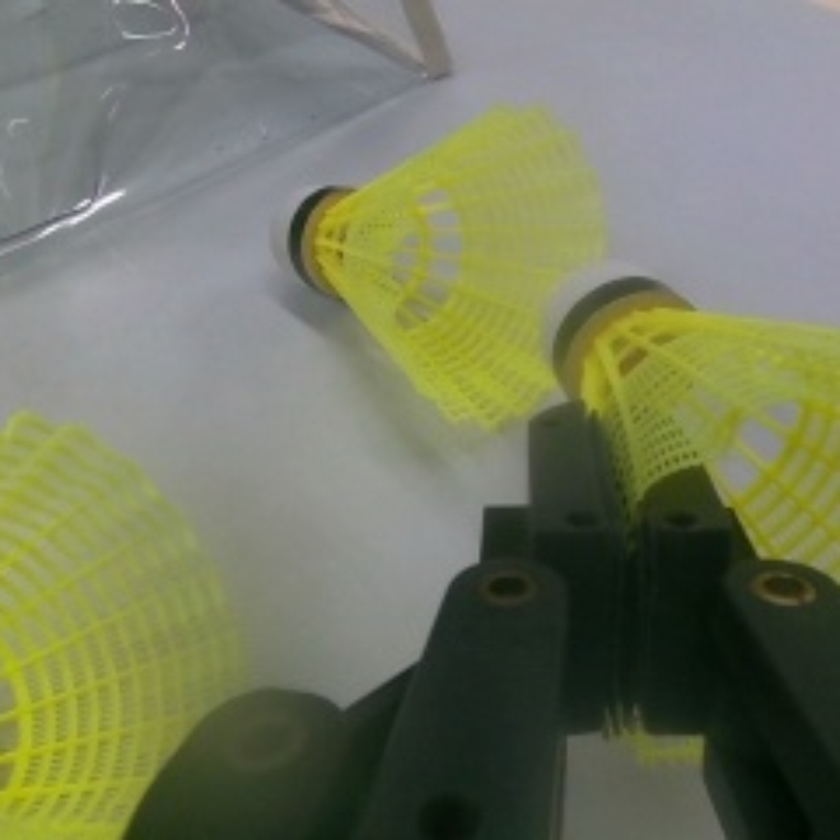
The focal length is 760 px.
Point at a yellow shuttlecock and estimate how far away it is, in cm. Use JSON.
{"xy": [446, 246], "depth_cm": 18.4}
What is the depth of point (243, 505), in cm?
16.0
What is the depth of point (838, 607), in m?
0.068
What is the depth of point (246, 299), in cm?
20.2
